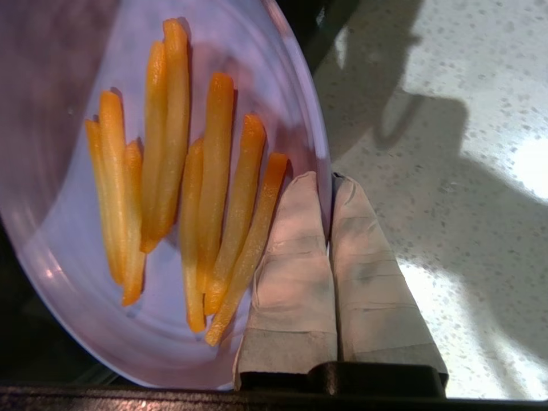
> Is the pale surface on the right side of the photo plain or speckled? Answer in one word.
Speckled
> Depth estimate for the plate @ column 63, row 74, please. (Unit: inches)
7.3 inches.
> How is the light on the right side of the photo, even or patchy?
Patchy, with bright glare and dark shadows
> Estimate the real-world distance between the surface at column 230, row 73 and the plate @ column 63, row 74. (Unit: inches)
3.9 inches.
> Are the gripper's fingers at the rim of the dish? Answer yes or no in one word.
Yes
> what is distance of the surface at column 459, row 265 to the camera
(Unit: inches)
8.4 inches.
